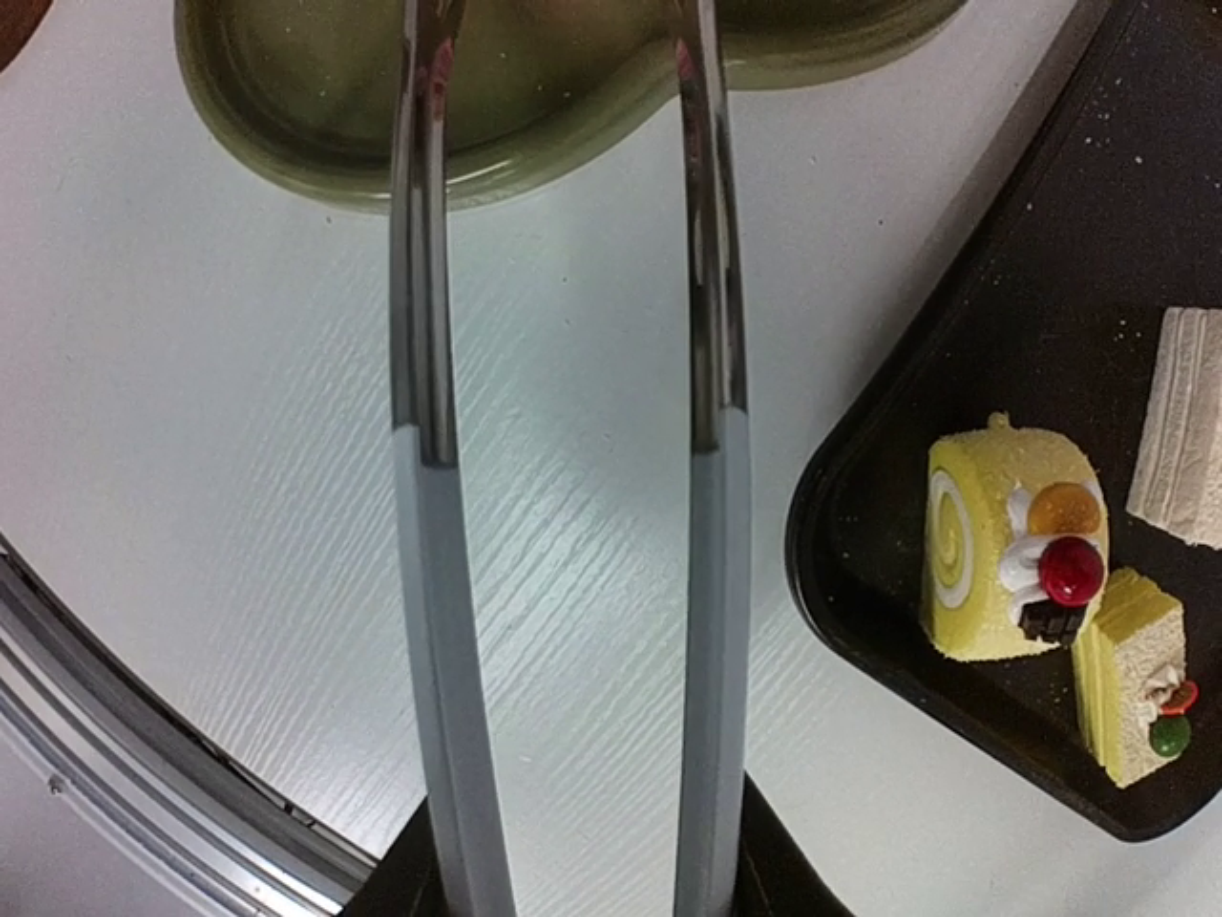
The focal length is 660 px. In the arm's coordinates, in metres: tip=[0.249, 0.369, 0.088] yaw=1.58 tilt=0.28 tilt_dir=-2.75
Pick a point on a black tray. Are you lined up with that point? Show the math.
Black tray: pixel (1100, 237)
Where the gripper would land: (627, 579)
Error right in the picture ≈ 0.139 m
Error up in the picture ≈ 0.101 m
Picture right, in the arm's axes = (cos(yaw), sin(yaw)) = (cos(1.58), sin(1.58)) = (-0.009, 1.000)
Picture up, in the arm's axes = (-sin(yaw), cos(yaw)) = (-1.000, -0.009)
Move = error right × picture right + error up × picture up = 0.139 × (-0.009, 1.000) + 0.101 × (-1.000, -0.009) = (-0.102, 0.138) m
Goal = tip + move = (0.249, 0.369) + (-0.102, 0.138) = (0.147, 0.507) m
Distance to move = √((-0.102)² + 0.138²) = 0.172 m
Lined up (within 0.02 m)? 0.172 ≥ 0.02, so no
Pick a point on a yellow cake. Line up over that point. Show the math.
Yellow cake: pixel (1016, 514)
Where the gripper would land: (627, 579)
Error right in the picture ≈ 0.086 m
Error up in the picture ≈ 0.032 m
Picture right, in the arm's axes = (cos(yaw), sin(yaw)) = (cos(1.58), sin(1.58)) = (-0.009, 1.000)
Picture up, in the arm's axes = (-sin(yaw), cos(yaw)) = (-1.000, -0.009)
Move = error right × picture right + error up × picture up = 0.086 × (-0.009, 1.000) + 0.032 × (-1.000, -0.009) = (-0.033, 0.086) m
Goal = tip + move = (0.249, 0.369) + (-0.033, 0.086) = (0.216, 0.455) m
Distance to move = √((-0.033)² + 0.086²) = 0.092 m
Lined up to begin with (within 0.02 m)? 0.092 ≥ 0.02, so no
